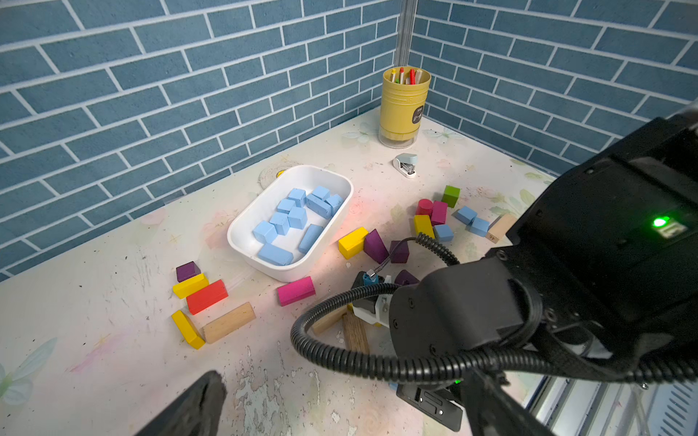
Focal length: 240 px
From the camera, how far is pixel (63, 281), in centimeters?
About 44.9 centimeters
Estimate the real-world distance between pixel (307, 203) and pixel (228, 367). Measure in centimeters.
About 31.0 centimeters
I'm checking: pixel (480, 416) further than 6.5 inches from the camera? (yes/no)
No
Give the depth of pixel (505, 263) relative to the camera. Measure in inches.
About 5.7 inches
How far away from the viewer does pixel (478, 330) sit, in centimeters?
About 11.5 centimeters
